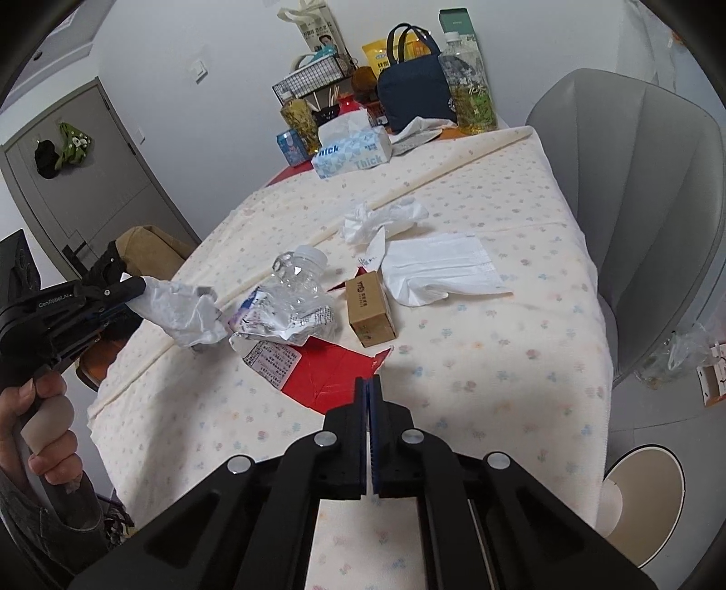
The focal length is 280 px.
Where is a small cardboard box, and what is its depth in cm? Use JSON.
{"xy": [370, 308], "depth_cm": 19.0}
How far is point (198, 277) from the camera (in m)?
0.41
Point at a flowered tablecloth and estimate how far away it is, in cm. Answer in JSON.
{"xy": [499, 354], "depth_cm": 16.4}
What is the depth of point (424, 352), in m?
0.19
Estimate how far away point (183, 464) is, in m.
0.19
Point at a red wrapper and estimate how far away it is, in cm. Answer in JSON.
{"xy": [326, 367], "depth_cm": 19.0}
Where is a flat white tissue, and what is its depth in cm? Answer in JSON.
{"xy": [435, 267], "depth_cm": 22.5}
